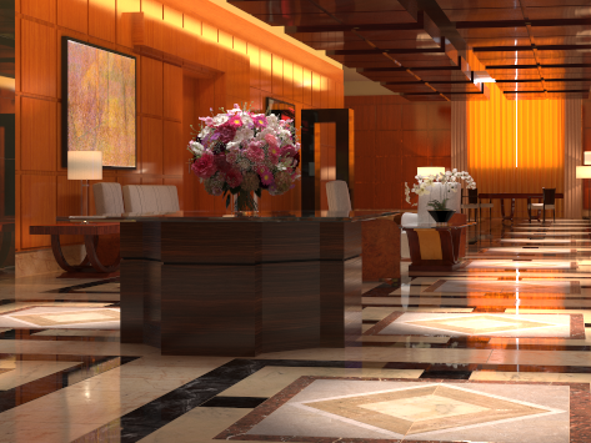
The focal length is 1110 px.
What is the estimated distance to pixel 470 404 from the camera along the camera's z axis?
452 centimetres

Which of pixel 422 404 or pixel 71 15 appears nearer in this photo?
pixel 422 404

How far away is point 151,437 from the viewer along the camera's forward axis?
4.05 meters

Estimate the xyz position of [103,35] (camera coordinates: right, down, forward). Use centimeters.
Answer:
(-230, -224, 1346)

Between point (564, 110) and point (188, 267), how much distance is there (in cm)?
2781

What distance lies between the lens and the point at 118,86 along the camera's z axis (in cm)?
1377

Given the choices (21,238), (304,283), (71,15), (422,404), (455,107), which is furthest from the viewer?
(455,107)

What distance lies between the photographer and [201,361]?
19.0 feet

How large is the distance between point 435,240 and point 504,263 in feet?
4.88

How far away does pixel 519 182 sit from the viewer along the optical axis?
3253 cm

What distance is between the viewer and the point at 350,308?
635cm

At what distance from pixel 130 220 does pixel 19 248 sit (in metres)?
6.03

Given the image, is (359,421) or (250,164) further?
(250,164)

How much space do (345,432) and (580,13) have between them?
11.9 meters

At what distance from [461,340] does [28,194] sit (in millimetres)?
6522

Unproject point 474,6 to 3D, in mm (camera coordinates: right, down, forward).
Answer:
(2348, -2829, 14349)

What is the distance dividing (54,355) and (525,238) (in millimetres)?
13965

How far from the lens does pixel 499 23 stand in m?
16.2

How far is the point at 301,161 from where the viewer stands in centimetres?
2234

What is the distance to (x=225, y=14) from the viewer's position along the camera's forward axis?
18.1 meters

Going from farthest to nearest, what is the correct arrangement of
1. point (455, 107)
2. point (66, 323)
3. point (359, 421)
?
point (455, 107)
point (66, 323)
point (359, 421)

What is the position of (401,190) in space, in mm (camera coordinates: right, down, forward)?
(3236, -951, 33550)

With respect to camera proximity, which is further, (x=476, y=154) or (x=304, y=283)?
(x=476, y=154)
